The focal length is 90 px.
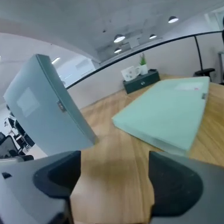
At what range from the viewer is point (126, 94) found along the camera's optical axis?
23.31 inches

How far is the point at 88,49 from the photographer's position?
11.249 feet

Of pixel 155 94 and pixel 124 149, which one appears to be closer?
pixel 124 149

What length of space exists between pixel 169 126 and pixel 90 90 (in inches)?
28.51

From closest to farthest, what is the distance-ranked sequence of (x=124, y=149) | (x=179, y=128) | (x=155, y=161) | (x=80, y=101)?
(x=155, y=161) → (x=179, y=128) → (x=124, y=149) → (x=80, y=101)

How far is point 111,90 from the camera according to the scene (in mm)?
769

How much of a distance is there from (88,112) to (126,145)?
19.15 inches

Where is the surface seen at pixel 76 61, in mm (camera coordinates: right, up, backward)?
(-1990, 2766, -4271)

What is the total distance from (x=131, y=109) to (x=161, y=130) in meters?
0.146

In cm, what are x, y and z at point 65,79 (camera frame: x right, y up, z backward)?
(-278.1, 188.4, -468.8)

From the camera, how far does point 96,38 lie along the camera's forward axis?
11.541ft

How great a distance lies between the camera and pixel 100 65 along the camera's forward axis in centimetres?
548.3

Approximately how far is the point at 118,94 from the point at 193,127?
0.581 meters

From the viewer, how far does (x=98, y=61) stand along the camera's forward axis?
5122mm

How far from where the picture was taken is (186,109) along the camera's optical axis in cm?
16.5

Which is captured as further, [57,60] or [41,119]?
[57,60]

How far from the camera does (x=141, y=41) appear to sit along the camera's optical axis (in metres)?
4.211
